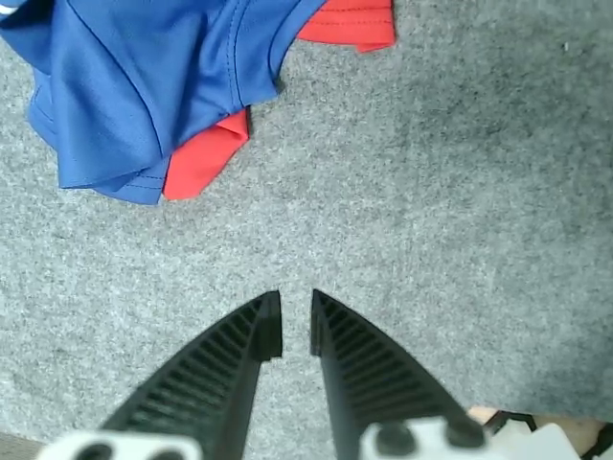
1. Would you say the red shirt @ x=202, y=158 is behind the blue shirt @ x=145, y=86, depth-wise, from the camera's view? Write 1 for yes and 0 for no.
1
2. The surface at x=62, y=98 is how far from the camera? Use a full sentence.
Measured from the camera, the surface at x=62, y=98 is 19.3 centimetres away.
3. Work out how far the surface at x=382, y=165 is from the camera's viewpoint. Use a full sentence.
The surface at x=382, y=165 is at a depth of 23.4 centimetres.
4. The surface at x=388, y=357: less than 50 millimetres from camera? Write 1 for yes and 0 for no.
0
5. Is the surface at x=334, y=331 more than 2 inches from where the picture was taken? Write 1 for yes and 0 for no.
1
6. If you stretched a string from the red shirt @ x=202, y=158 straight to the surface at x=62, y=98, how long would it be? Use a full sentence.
The straight-line distance between the red shirt @ x=202, y=158 and the surface at x=62, y=98 is 7.2 centimetres.
